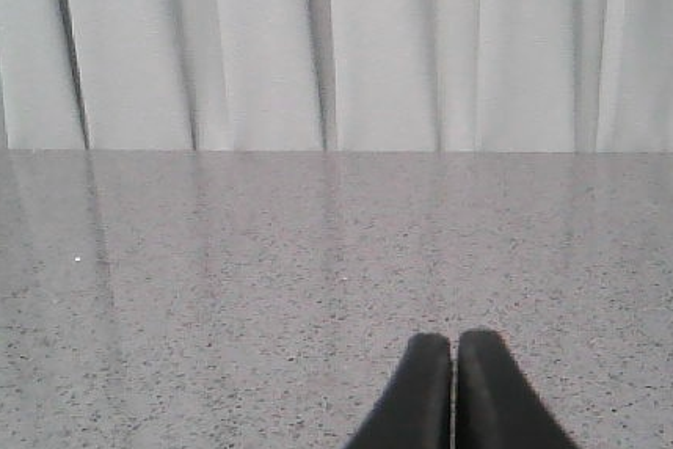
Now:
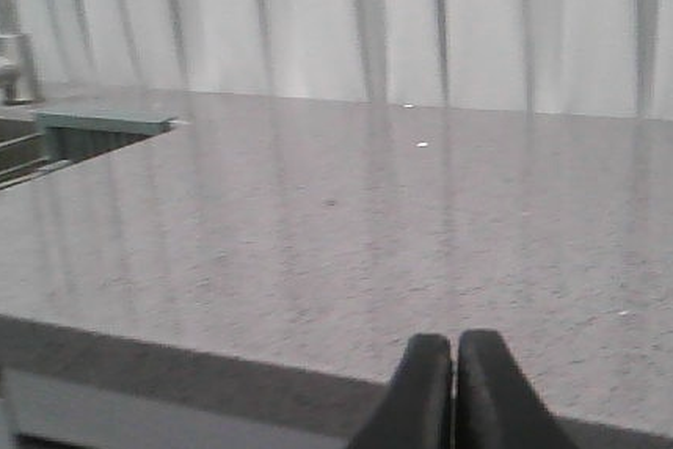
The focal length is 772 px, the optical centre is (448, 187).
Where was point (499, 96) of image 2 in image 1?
[153, 133]
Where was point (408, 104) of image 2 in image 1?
[34, 148]
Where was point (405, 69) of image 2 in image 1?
[23, 105]
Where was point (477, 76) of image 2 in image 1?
[120, 109]
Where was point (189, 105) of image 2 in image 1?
out of view
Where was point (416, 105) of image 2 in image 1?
[45, 150]
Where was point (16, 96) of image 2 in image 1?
out of view
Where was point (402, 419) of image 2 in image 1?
on the gripper
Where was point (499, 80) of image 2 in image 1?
[150, 114]
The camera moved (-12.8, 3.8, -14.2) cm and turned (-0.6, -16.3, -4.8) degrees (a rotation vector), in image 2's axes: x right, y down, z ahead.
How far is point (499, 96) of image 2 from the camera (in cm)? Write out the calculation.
Match in image 1: (153, 133)
Lens distortion: small
With the camera's turn undone = (153, 133) rotated by (0.6, 16.3, 4.8) degrees = (391, 114)
Shift in x = 391 − 499 = -108 px
Pixels from centre = 391 − 448 = -57 px
Depth = (focal length × move right − pixels from centre × move ahead) / shift = (772 × (-12.8) − (-57) × (-14.2)) / (-108) = (-9881.6 − 809.4) / (-108) = -10691 / (-108) = 99.0 cm
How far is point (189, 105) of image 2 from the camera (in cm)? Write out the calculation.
Match in image 1: out of view, so can't triangulate
Depth ≈ 107.3 cm
